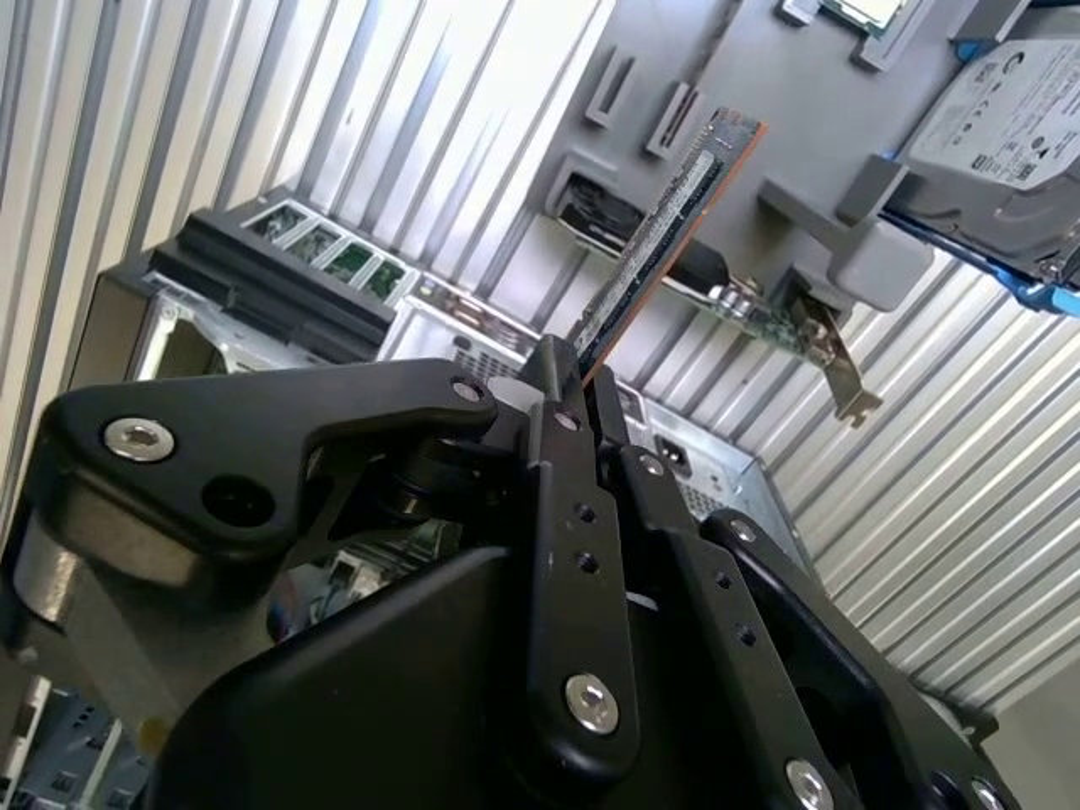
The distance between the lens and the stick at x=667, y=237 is 13.3 cm.
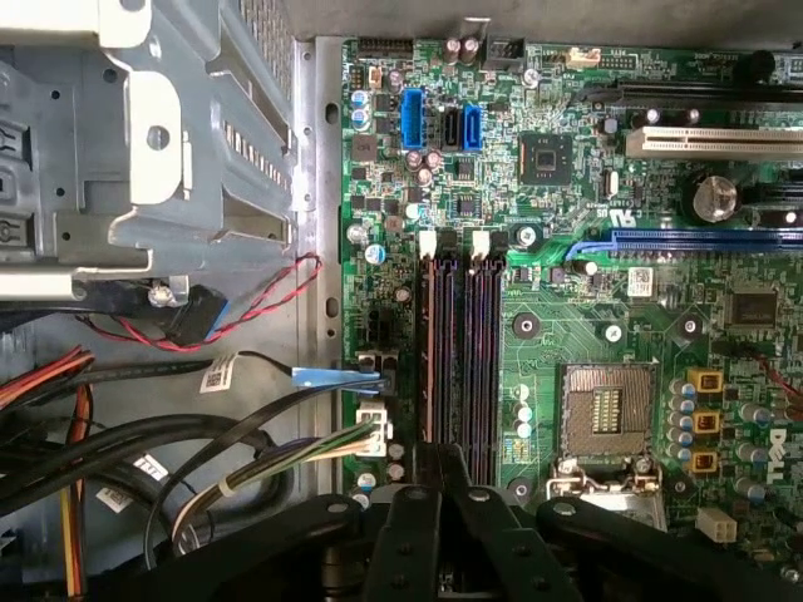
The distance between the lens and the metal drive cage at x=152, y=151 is 6.5 cm.
